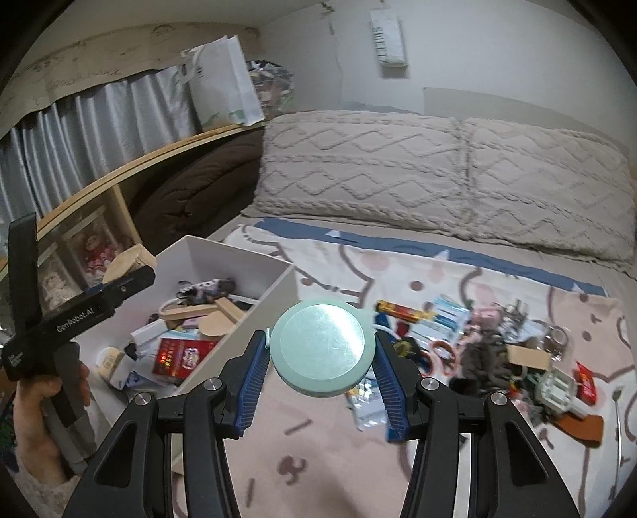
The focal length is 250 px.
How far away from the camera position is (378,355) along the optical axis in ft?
0.33

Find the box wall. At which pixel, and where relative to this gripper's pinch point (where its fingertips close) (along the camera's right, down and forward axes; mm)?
[247, 323], offset (-82, 17, 132)

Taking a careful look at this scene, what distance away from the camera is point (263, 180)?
0.74m

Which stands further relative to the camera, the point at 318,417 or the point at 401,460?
the point at 318,417

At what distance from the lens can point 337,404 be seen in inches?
10.70

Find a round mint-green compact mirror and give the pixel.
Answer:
(321, 347)

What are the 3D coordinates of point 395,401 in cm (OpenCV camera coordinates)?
(2.6, 4.3, 7.3)

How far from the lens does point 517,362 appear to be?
21.7cm

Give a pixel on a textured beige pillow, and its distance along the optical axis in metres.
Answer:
(438, 171), 0.562 metres

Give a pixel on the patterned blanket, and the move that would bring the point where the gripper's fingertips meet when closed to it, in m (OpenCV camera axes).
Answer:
(398, 279), offset (0.138, -0.028, 0.293)

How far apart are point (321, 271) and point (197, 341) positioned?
0.911 ft

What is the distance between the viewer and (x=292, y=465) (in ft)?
0.69

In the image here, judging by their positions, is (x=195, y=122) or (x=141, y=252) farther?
(x=195, y=122)

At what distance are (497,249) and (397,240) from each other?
260mm

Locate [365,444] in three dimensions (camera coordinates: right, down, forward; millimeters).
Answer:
(49, 187, 221)

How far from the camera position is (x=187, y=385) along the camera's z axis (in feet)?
0.62

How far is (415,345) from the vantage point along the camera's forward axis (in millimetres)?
268

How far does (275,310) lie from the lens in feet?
1.02

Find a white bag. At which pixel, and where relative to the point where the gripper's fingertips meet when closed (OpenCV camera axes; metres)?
[223,80], offset (-0.336, -0.707, 0.473)

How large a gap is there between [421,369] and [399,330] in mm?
77

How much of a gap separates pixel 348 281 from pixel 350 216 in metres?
0.28

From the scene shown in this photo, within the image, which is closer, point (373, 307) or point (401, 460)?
point (401, 460)
